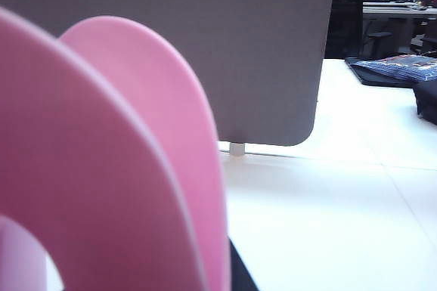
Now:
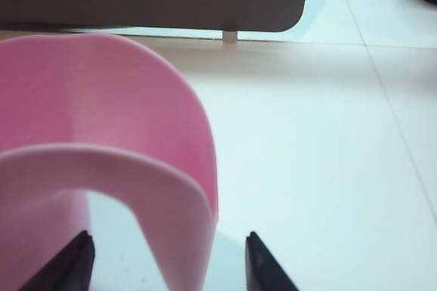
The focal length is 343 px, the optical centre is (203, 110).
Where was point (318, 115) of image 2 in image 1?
[342, 240]
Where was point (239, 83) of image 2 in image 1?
[248, 198]
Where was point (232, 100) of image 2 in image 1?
[240, 217]
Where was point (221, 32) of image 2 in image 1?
[228, 144]
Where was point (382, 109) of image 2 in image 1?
[415, 236]
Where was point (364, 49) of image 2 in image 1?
[381, 169]
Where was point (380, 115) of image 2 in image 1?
[415, 244]
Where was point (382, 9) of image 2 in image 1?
[392, 130]
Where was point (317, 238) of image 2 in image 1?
out of view
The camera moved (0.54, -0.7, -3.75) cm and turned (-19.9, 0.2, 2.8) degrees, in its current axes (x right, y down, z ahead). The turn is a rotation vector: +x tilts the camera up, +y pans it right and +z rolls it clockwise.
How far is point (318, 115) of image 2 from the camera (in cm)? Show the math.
Match in image 1: (342, 240)
Lens distortion: small
Corrected for the turn = (342, 240) rotated by (19.9, -0.2, -2.8) degrees = (335, 109)
Shift in x = 335 − 318 = 17 px
Pixels from centre = 335 − 203 = 132 px
Depth = (focal length × move right − pixels from centre × move ahead) / shift = (343 × 0.54 − 132 × (-3.75)) / 17 = (185.22 − (-495)) / 17 = 680.22 / 17 = 40.0 cm
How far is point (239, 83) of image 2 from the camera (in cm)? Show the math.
Match in image 1: (248, 198)
Lens distortion: small
Corrected for the turn = (248, 198) rotated by (19.9, -0.2, -2.8) degrees = (247, 75)
Shift in x = 247 − 239 = 8 px, too small to triangulate
Depth ≈ 45.2 cm
